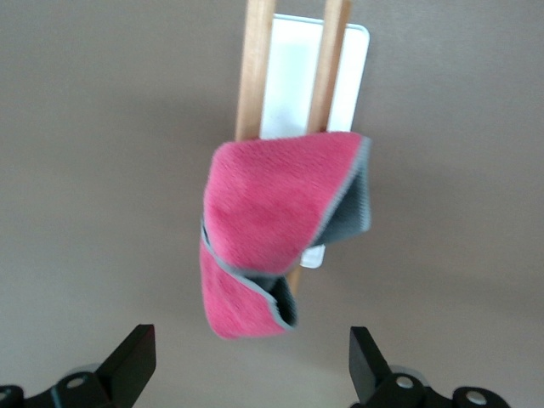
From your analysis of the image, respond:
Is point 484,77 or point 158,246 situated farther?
point 158,246

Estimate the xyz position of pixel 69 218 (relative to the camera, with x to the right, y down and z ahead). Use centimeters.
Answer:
(-24.8, 1.3, 39.5)

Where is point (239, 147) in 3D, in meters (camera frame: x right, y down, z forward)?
(-0.020, -0.034, 0.189)

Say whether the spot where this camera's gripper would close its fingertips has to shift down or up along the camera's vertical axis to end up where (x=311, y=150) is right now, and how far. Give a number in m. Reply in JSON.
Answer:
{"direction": "up", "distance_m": 0.096}

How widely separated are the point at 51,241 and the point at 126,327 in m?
0.150

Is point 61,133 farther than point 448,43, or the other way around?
point 61,133

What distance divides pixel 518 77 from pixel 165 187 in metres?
0.346

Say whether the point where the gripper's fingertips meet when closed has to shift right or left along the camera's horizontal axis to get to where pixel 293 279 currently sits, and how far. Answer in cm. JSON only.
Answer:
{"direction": "right", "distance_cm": 2.5}

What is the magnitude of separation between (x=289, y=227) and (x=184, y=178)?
0.188m

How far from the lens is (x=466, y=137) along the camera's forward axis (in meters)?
0.298

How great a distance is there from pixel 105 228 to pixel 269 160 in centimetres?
28.8

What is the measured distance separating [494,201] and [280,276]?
23.4cm

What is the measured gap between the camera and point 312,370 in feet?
1.417

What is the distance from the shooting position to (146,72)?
316 millimetres

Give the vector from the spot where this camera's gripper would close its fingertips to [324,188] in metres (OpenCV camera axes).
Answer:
(0.040, -0.074, 0.032)

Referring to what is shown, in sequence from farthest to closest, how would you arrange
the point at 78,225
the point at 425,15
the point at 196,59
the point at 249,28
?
the point at 78,225, the point at 196,59, the point at 425,15, the point at 249,28

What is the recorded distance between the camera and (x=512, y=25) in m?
0.261

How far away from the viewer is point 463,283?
13.91 inches

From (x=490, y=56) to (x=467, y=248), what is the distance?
0.182 metres

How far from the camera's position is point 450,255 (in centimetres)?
34.3

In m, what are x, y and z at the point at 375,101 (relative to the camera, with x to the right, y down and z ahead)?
(0.091, -0.096, 0.297)

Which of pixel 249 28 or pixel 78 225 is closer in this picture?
pixel 249 28

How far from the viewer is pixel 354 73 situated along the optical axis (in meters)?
0.286

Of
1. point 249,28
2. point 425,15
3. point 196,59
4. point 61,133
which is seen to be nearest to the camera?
point 249,28

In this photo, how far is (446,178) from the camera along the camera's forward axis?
12.34 inches

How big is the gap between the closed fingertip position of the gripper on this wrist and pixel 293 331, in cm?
26.7

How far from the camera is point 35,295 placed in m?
0.452
